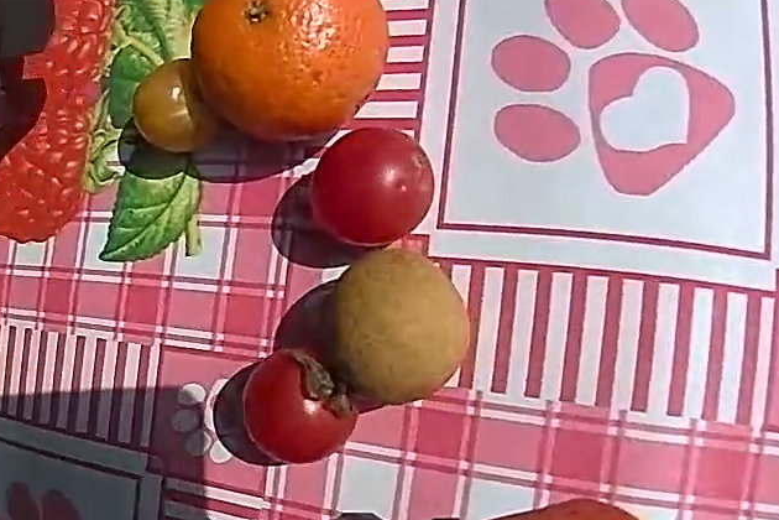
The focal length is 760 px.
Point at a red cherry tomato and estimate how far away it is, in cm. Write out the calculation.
Position in the image: (372, 182)
Edge pixels: (345, 241), (400, 132)
Size in the image = sqrt((400 - 345)^2 + (241 - 132)^2) = 122 px
True size ≈ 2.3 cm
Distance from the camera = focal length * true size / size in the image = 760 * 2.3 / 122 = 14.3 cm
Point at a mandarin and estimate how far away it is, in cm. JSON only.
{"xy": [289, 43], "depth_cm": 12.8}
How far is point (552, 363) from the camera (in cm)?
13.7
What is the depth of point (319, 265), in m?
0.158
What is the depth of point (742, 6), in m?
0.125
